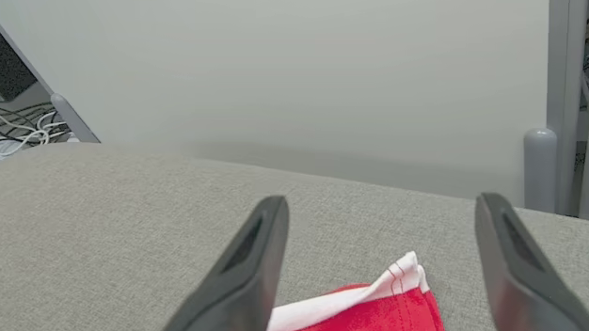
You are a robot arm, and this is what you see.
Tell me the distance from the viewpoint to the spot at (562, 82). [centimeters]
The camera is 45.2 centimeters from the spot at (562, 82).
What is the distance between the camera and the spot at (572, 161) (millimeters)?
Its depth is about 497 millimeters.
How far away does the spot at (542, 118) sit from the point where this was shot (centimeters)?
It's roughly 49.2 centimeters from the lens.
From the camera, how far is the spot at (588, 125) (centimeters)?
The spot at (588, 125) sits about 46.4 centimeters away.
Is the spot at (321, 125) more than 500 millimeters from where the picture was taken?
yes
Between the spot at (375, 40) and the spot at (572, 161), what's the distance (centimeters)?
I get 27.4 centimeters.
